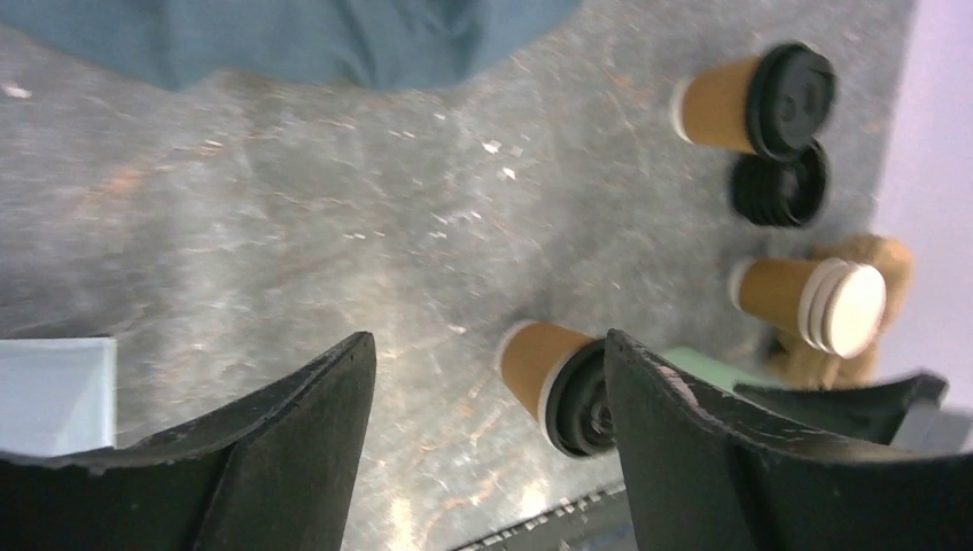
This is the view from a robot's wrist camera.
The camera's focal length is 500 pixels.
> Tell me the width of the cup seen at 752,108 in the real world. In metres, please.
0.084 m
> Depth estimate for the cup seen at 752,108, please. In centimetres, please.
36.9 cm
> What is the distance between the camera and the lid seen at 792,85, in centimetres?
36.8 cm
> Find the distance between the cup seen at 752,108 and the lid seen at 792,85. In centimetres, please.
3.4 cm
